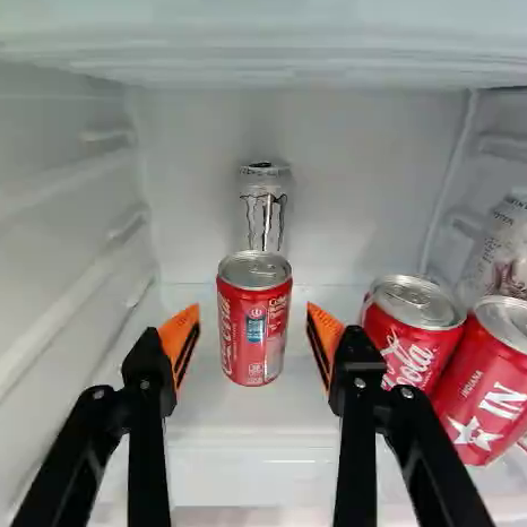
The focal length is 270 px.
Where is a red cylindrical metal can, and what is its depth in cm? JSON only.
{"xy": [253, 278], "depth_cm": 18.8}
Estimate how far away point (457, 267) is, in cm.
31.0
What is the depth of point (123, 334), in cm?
28.8
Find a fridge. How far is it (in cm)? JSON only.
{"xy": [67, 128], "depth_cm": 19.5}
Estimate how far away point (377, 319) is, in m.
0.17
